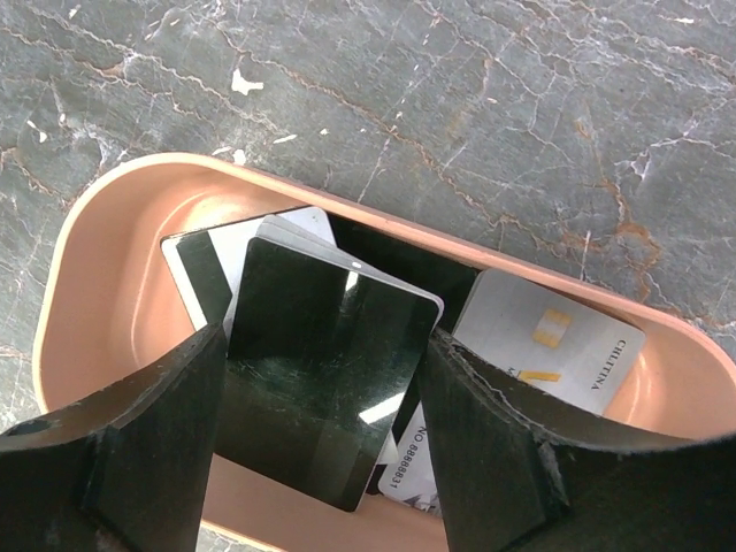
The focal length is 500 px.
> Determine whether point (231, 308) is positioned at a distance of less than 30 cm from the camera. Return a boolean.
True
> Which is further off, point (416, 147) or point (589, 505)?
point (416, 147)
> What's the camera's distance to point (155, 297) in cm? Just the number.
16.9
